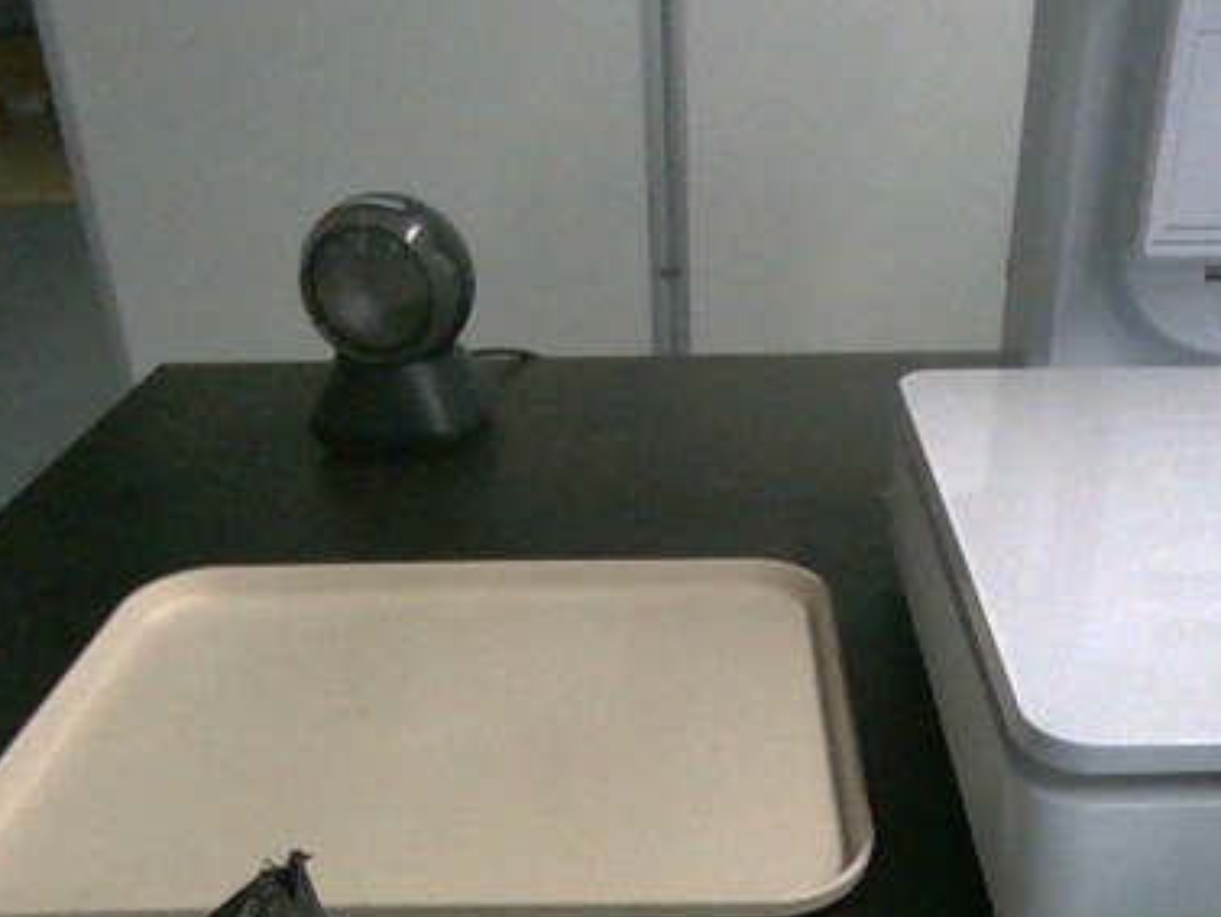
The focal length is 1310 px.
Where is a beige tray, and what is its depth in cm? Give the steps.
Position in the image: (487, 740)
Endpoints: (9, 749), (850, 735)
Size in pixels = √((850 - 9)² + (749 - 735)²) = 841 px
True size ≈ 30.1 cm
Depth = focal length · true size / size in pixels = 1310 · 30.1 / 841 = 46.9 cm
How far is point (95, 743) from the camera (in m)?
0.482
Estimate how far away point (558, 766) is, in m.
0.466
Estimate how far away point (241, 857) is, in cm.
42.7
